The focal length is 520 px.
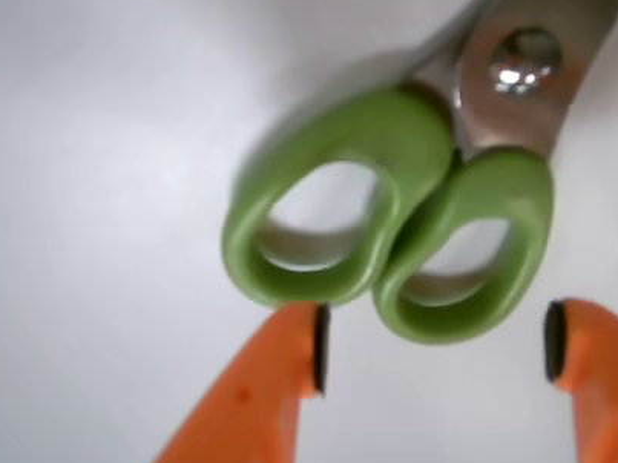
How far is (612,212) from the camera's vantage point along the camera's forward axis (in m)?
0.087

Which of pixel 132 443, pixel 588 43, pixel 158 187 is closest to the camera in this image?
pixel 588 43

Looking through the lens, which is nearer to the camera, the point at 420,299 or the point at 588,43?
the point at 588,43

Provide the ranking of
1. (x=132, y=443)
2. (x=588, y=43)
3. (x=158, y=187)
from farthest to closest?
(x=132, y=443)
(x=158, y=187)
(x=588, y=43)

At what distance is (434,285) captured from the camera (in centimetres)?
9.8

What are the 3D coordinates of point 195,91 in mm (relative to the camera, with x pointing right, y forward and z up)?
(-15, 72, 19)

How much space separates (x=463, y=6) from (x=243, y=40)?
0.029m

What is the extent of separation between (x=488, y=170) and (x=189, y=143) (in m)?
0.044

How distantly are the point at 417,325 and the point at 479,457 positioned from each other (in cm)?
7.1

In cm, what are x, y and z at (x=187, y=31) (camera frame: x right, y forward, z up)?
(-1.5, 6.7, 2.6)

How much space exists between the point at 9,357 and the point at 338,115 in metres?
0.085

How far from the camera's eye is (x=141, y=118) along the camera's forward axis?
0.248ft

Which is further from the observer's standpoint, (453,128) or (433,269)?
(433,269)

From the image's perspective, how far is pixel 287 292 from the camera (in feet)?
0.290

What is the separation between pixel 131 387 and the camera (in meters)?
0.119

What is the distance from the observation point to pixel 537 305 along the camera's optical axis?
0.338ft

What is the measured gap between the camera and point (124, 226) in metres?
0.089

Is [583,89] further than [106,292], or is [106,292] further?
[106,292]

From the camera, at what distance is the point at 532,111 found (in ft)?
0.222

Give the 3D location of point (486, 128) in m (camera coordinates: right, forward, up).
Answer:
(0.025, 0.070, 0.014)

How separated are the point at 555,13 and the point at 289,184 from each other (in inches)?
1.63

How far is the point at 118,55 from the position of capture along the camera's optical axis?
2.74 inches
